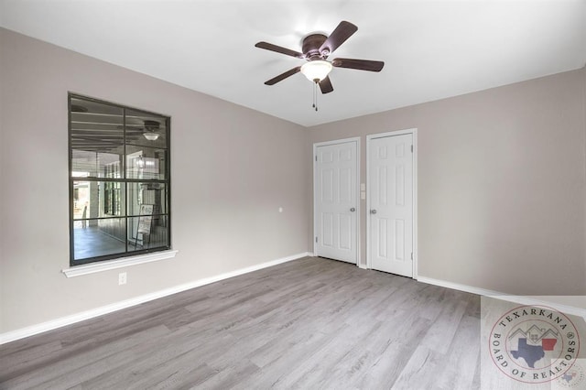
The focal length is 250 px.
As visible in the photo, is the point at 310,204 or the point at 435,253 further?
the point at 310,204

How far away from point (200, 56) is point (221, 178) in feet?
5.32

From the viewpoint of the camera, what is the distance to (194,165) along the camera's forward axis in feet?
11.1

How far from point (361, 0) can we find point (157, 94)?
2.47 m

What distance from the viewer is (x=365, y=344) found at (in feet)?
7.11

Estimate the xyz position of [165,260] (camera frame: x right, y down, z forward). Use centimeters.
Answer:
(-157, 80, 313)

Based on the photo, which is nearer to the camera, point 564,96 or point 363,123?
point 564,96

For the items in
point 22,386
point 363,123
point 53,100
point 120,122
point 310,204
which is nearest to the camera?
point 22,386

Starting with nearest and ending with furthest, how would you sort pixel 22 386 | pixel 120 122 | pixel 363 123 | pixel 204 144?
1. pixel 22 386
2. pixel 120 122
3. pixel 204 144
4. pixel 363 123

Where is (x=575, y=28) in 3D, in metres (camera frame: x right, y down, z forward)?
(2.29, -1.35, 2.07)

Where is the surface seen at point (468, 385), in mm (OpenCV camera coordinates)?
(1175, 1279, 1707)

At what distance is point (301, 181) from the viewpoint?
509 cm

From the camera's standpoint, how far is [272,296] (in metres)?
3.15

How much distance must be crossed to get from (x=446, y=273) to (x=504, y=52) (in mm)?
2675

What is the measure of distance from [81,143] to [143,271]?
151 cm

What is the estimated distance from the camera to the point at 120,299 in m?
2.77

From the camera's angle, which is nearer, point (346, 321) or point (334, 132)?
point (346, 321)

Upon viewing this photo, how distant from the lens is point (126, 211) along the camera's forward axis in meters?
2.90

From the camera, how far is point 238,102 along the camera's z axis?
3818 millimetres

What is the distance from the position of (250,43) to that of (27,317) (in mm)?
3128

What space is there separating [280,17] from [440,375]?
2889 millimetres

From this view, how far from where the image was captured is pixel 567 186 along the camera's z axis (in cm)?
275

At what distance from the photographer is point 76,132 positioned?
8.32ft
